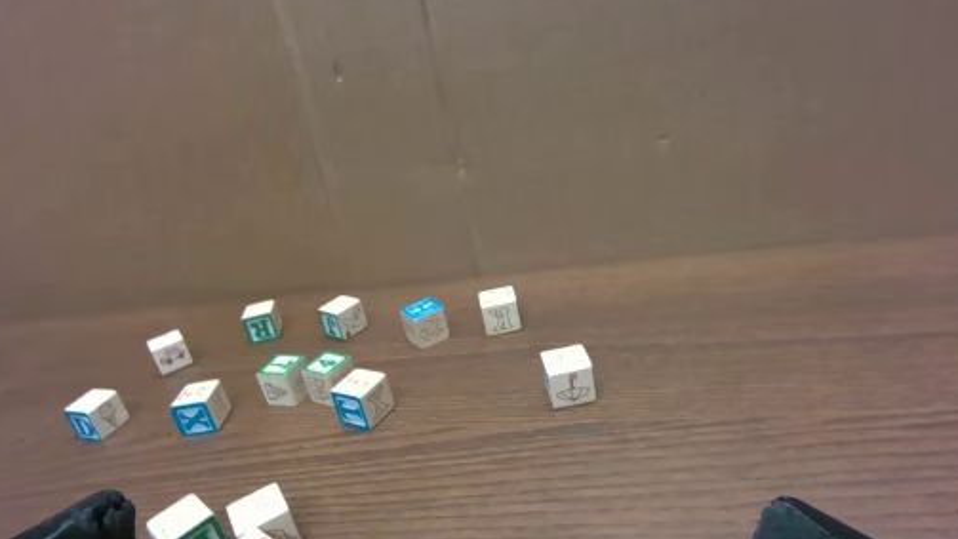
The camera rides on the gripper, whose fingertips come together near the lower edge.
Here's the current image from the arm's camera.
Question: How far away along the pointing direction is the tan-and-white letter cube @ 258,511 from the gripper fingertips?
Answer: around 19.4 cm

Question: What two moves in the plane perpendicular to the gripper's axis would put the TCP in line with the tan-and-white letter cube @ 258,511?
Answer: left: 11.6 cm, down: 18.1 cm

